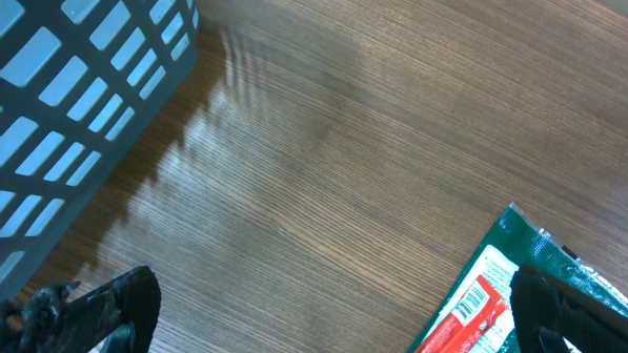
1. To grab the green packet located at (518, 244), do I steer left or right? Answer in JSON.
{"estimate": "right"}
2. What is the remaining forward travel for the fingers to reach the green packet located at (518, 244)? Use mm. Answer in JSON.
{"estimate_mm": 162}
